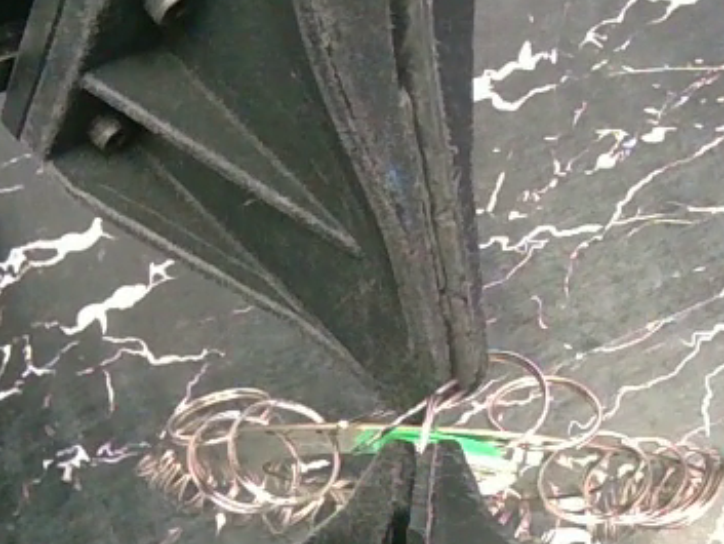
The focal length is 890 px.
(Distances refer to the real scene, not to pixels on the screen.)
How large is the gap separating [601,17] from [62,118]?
0.915ft

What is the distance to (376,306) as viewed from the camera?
0.148m

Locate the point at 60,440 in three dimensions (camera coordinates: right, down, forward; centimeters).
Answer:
(-11.1, 6.3, 34.1)

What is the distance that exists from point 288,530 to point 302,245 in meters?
0.187

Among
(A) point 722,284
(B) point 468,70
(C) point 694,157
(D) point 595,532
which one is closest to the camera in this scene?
(B) point 468,70

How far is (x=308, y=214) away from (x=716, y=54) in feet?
0.882

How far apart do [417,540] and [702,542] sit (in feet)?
0.721

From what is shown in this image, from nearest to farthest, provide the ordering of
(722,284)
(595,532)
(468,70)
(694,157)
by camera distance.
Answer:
(468,70), (595,532), (722,284), (694,157)

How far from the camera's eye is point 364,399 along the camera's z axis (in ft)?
1.062

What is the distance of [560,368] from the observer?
0.314 metres

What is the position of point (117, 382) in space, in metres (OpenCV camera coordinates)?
(-0.091, 0.042, 0.345)

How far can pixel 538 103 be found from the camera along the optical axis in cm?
35.7

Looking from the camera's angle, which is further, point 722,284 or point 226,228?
point 722,284

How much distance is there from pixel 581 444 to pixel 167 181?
192mm

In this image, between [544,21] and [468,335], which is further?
[544,21]

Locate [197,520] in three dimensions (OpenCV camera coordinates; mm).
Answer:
(-58, 89, 319)

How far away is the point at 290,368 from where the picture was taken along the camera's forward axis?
33.4cm

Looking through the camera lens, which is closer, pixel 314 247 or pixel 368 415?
pixel 314 247

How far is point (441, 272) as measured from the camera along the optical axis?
0.148 meters

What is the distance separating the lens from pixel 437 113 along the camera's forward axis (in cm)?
13.9

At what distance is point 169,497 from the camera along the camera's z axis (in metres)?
0.324

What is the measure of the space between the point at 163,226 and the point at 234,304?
0.643ft

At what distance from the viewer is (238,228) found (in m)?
0.157
